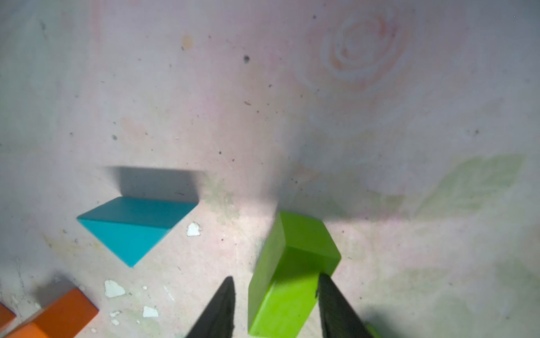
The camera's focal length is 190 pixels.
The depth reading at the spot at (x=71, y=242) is 15 centimetres.
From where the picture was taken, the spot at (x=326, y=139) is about 11 centimetres away.
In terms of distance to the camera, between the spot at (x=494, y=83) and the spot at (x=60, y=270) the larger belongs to the spot at (x=60, y=270).
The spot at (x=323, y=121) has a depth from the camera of 10 centimetres.
